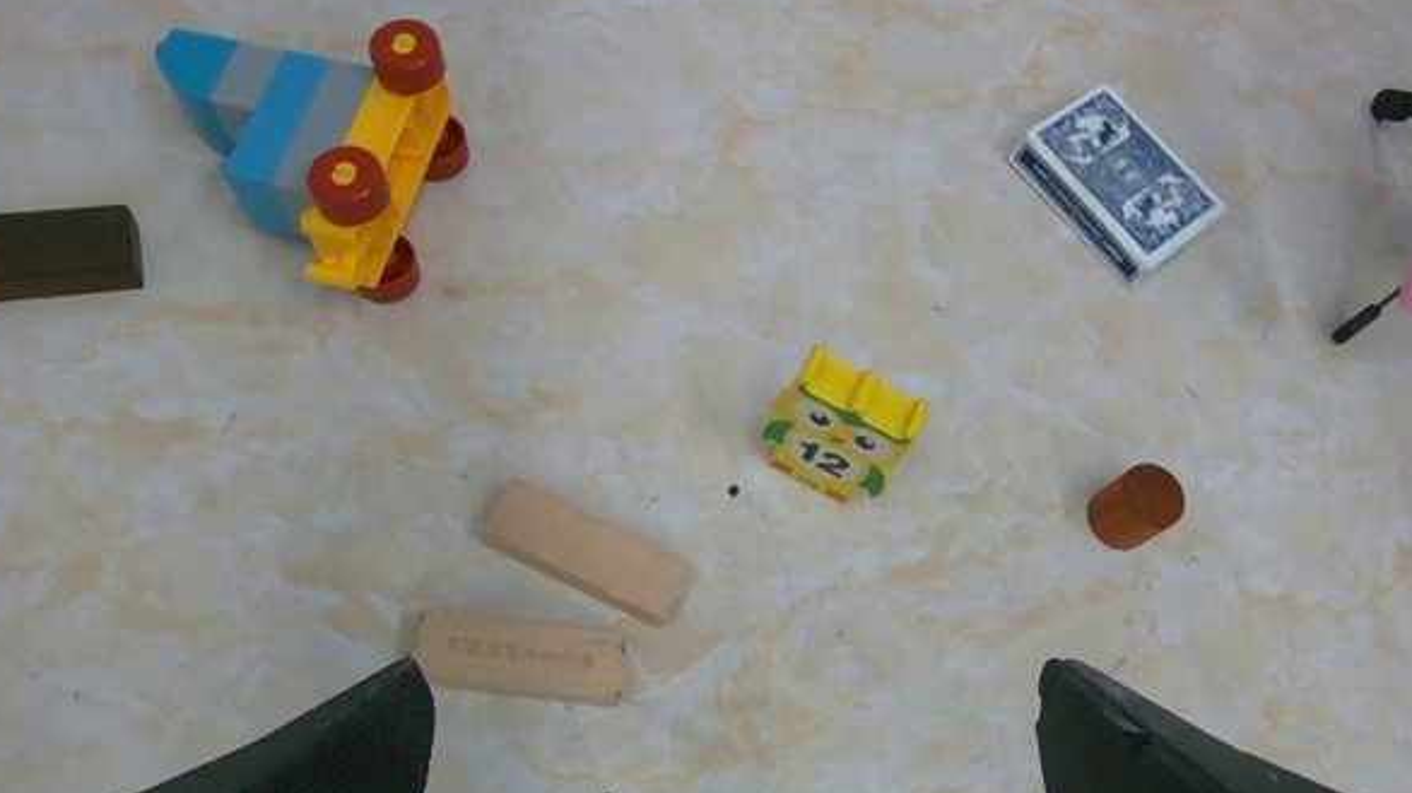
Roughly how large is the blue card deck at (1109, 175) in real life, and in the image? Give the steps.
True size ≈ 8.9 cm
Edges: (1051, 116), (1179, 247)
Size in pixels = √((1179 − 1051)² + (247 − 116)²) = 183 px
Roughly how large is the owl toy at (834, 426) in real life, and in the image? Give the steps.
True size ≈ 5.0 cm
Edges: (781, 397), (899, 462)
Size in pixels = √((899 − 781)² + (462 − 397)²) = 135 px
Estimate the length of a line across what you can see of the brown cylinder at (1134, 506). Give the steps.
True size ≈ 3.8 cm
Edges: (1095, 530), (1178, 481)
Size in pixels = √((1178 − 1095)² + (530 − 481)²) = 96 px
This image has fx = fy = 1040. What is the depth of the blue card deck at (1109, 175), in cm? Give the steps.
Depth = focal length × true size ÷ size in pixels = 1040 × 8.9 ÷ 183 = 50.6 cm
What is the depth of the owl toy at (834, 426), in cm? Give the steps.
Depth = focal length × true size ÷ size in pixels = 1040 × 5.0 ÷ 135 = 38.5 cm
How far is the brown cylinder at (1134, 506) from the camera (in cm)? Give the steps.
Depth = focal length × true size ÷ size in pixels = 1040 × 3.8 ÷ 96 = 41.2 cm
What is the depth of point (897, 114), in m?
0.510
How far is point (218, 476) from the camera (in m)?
0.387
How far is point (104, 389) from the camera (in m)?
0.389
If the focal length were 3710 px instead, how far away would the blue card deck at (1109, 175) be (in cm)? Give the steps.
Depth = focal length × true size ÷ size in pixels = 3710 × 8.9 ÷ 183 = 180.4 cm
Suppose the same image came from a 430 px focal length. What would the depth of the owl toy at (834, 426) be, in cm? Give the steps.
Depth = focal length × true size ÷ size in pixels = 430 × 5.0 ÷ 135 = 15.9 cm
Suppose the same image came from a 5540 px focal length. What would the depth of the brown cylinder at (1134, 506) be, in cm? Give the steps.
Depth = focal length × true size ÷ size in pixels = 5540 × 3.8 ÷ 96 = 219.3 cm
